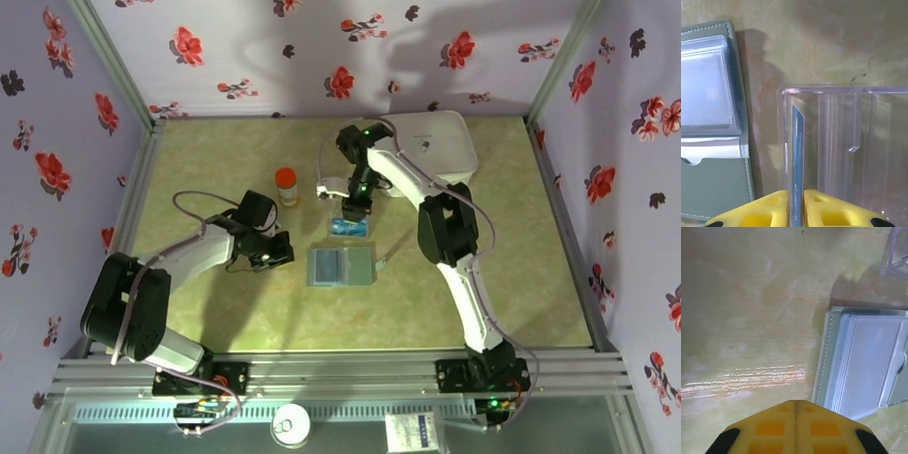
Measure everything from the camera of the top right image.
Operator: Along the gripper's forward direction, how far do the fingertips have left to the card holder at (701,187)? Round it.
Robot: about 6 centimeters
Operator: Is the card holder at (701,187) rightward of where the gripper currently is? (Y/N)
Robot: N
